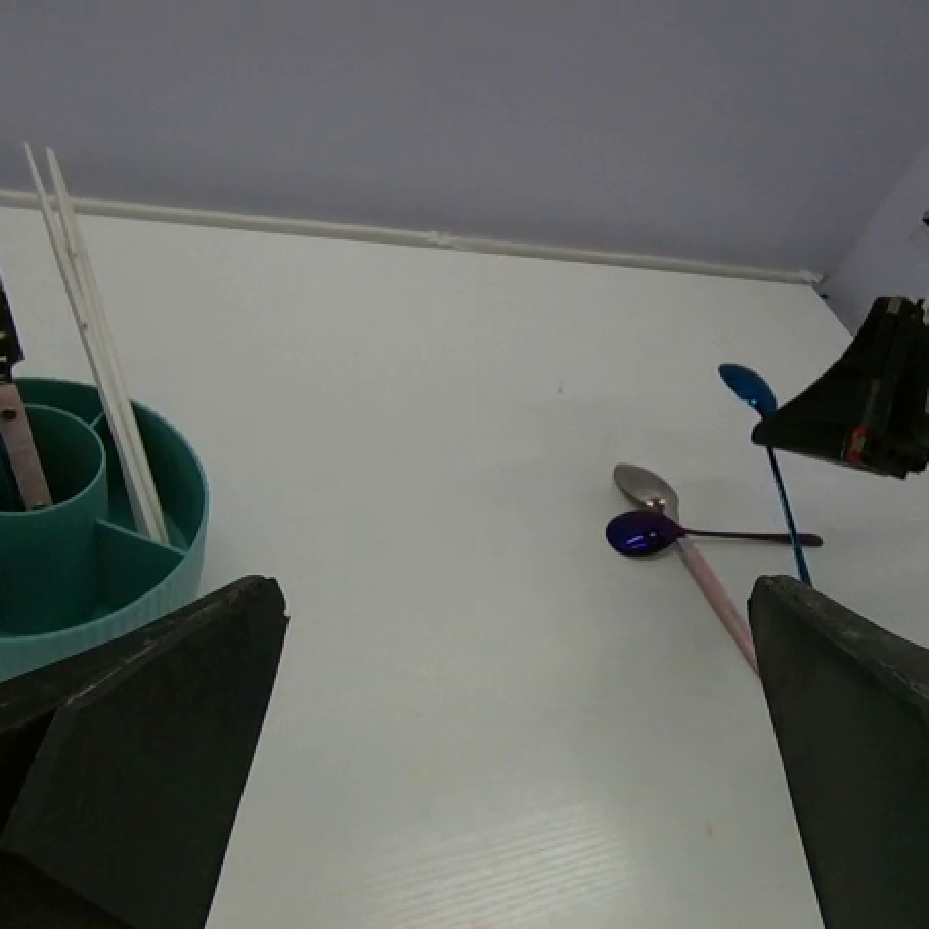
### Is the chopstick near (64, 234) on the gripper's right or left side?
left

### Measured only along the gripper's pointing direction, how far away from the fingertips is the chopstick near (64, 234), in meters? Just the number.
0.256

